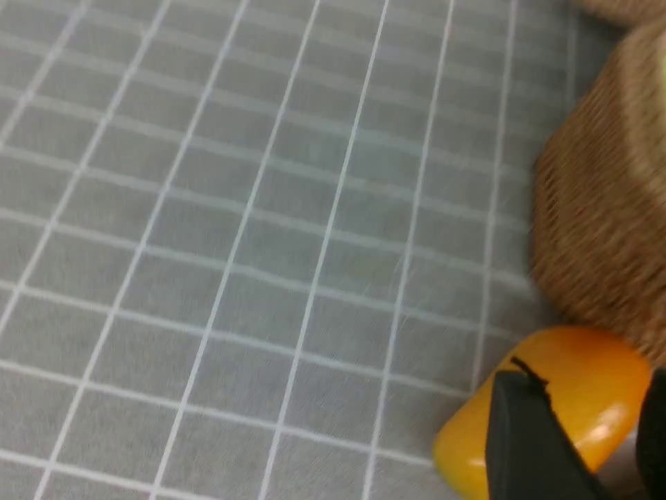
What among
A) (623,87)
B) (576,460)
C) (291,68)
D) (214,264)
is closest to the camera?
(576,460)

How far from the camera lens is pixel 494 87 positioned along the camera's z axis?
447 millimetres

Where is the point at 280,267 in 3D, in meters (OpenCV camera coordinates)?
(-0.030, 0.010, 0.355)

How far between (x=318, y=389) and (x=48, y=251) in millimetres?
162

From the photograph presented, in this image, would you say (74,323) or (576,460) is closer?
(576,460)

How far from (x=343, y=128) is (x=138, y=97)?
13.0 centimetres

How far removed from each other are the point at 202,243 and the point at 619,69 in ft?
0.783

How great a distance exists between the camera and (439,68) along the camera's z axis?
0.450 metres

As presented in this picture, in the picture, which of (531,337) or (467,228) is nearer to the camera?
(531,337)

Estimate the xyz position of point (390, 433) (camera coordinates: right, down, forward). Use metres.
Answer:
(0.030, 0.094, 0.318)

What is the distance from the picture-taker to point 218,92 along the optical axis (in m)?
0.409

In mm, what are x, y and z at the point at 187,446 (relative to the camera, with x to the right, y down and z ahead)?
(-70, 95, 303)

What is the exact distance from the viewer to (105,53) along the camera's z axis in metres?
0.411

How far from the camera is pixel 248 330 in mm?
334

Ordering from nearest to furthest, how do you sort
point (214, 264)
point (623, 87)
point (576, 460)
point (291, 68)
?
point (576, 460) → point (623, 87) → point (214, 264) → point (291, 68)

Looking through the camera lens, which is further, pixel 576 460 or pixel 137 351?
pixel 137 351

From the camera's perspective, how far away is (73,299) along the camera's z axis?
0.330 metres

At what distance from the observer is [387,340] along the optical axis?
0.342 meters

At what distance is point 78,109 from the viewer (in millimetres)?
388

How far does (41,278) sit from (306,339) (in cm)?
14.2

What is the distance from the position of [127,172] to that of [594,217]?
26.1 centimetres

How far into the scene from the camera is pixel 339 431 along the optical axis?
0.315 metres

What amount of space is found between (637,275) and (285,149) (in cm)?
21.4
